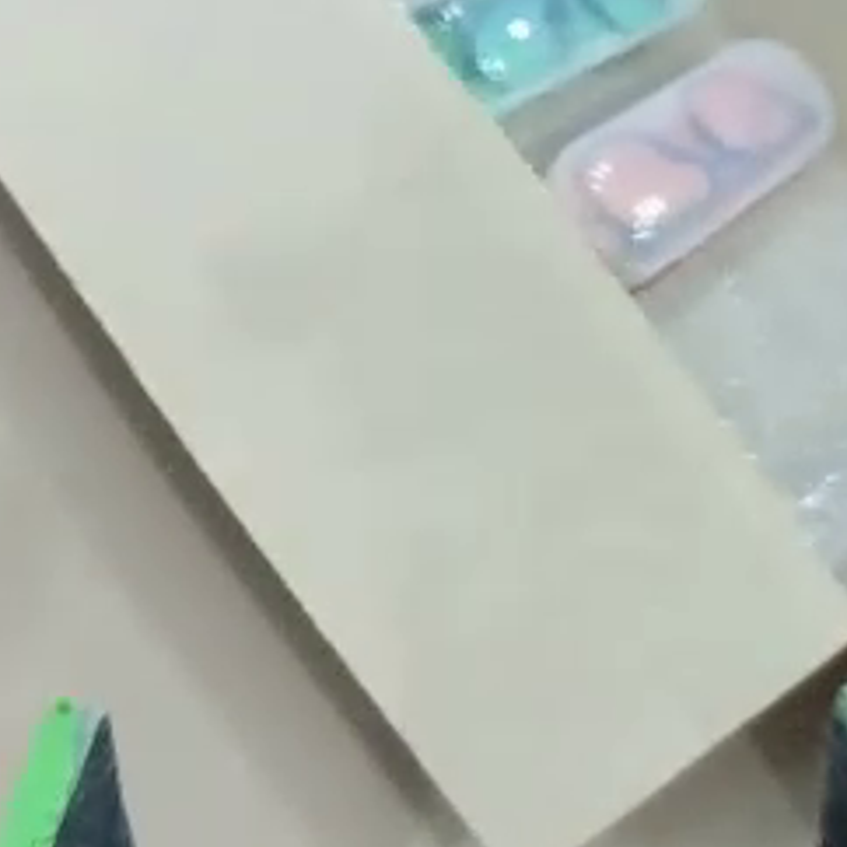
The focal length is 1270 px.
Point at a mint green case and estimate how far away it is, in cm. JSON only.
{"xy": [561, 1], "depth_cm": 50.5}
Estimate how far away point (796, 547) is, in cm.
35.8
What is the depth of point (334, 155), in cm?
36.9
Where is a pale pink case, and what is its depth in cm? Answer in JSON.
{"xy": [701, 155], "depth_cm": 52.1}
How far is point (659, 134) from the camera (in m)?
0.513
